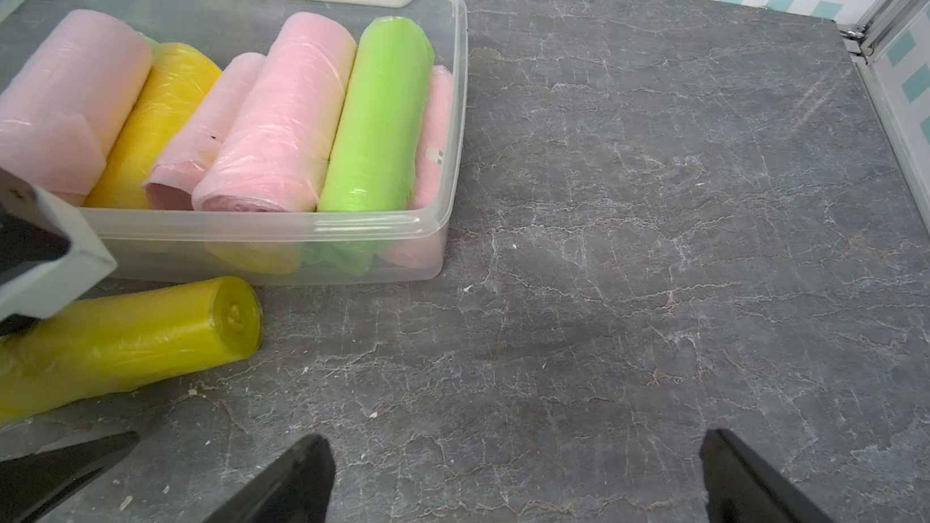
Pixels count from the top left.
[INFO] estimated width of the pink roll at <266, 174> (m): 0.06
